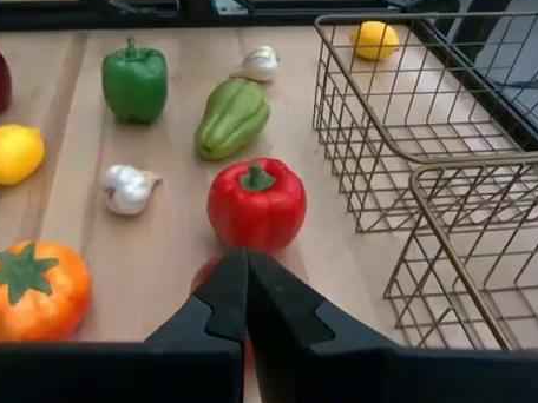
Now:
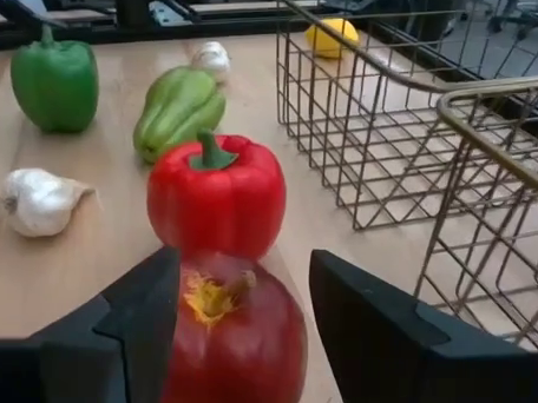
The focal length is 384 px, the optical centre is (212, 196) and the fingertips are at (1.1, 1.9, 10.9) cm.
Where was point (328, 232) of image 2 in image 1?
[336, 232]
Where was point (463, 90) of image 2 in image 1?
[432, 164]
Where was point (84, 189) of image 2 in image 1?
[156, 179]
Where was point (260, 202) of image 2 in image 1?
[286, 216]
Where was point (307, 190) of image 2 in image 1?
[326, 194]
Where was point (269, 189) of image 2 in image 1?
[294, 208]
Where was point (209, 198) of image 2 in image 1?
[252, 213]
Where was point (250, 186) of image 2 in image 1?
[281, 207]
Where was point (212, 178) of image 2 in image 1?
[256, 199]
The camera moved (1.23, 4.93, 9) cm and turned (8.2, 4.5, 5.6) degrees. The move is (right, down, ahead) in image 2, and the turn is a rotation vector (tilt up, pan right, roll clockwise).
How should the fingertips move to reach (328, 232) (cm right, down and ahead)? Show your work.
In image 1: (336, 232)
Lens distortion: small
Without the rotation = (336, 232) rotated by (-8.2, -4.5, -5.6) degrees = (311, 276)
Shift in y = 276 - 232 = 44 px
Pixels from centre = 276 - 196 = 80 px
Depth = (focal length * move down - pixels from centre * move ahead) / shift = (384 * 4.93 - 80 * 9) / 44 = (1893.12 - 720) / 44 = 1173.12 / 44 = 26.7 cm
Right of the camera = (x - centre x) * depth / focal length = (328 - 212) * 26.7 / 384 = 8.1 cm
Down from the camera = (y - centre y) * depth / focal length = (232 - 196) * 26.7 / 384 = 2.5 cm
Offset = (right, down, depth) - fingertips = (8.1, 2.5, 26.7) - (1.1, 1.9, 10.9) = (7.0, 0.6, 15.8) cm
If I closed now, would that point be between the fingertips? no
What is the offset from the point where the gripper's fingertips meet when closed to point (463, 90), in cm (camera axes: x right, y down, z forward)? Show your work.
In image 1: (432, 164)
Lens distortion: small
Without the rotation = (432, 164) rotated by (-8.2, -4.5, -5.6) degrees = (391, 200)
Shift in y = 200 - 90 = 110 px
Pixels from centre = 200 - 196 = 4 px
Depth = (focal length * move down - pixels from centre * move ahead) / shift = (384 * 4.93 - 4 * 9) / 110 = (1893.12 - 36) / 110 = 1857.12 / 110 = 16.9 cm
Right of the camera = (x - centre x) * depth / focal length = (463 - 212) * 16.9 / 384 = 11.0 cm
Down from the camera = (y - centre y) * depth / focal length = (90 - 196) * 16.9 / 384 = -4.7 cm
Offset = (right, down, depth) - fingertips = (11.0, -4.7, 16.9) - (1.1, 1.9, 10.9) = (9.9, -6.6, 6.0) cm
If I closed now, would that point be between the fingertips? no
